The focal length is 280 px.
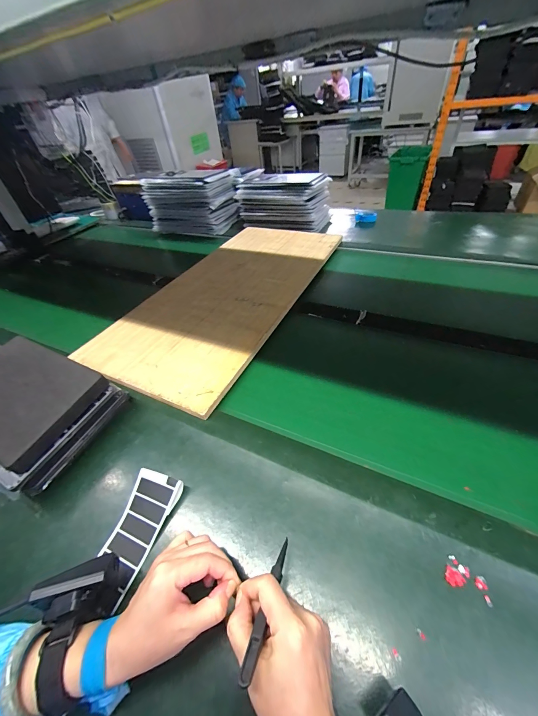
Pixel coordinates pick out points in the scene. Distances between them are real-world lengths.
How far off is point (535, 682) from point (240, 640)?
0.247 m

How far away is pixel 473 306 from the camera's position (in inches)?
26.45

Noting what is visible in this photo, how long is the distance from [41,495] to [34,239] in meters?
1.050

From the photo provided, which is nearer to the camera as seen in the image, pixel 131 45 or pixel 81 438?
pixel 81 438

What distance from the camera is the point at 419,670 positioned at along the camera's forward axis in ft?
0.793

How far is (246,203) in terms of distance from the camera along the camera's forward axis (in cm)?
96.5

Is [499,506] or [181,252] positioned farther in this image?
[181,252]

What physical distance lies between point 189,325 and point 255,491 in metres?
0.371

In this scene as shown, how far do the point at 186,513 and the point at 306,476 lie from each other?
15.7 cm

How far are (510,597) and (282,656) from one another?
22.7 cm

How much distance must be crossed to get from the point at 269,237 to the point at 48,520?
85.3cm

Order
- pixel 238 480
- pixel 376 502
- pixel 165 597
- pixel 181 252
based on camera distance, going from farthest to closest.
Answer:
pixel 181 252, pixel 238 480, pixel 376 502, pixel 165 597

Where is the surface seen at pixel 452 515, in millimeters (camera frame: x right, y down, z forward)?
(205, 177, 314)

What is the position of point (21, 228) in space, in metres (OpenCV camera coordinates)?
(-0.885, -0.464, 1.005)

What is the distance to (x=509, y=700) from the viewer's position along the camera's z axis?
22.8cm

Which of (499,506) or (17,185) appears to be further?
(17,185)

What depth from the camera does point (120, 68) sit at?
0.735 meters

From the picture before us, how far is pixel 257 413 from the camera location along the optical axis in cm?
44.4

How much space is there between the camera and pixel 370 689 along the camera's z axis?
23.5cm

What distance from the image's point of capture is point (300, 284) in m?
0.692

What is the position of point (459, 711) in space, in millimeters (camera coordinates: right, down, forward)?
(152, 283, 225)

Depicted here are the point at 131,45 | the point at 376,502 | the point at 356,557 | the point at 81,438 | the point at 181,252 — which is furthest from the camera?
the point at 181,252

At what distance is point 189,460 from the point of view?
1.299ft
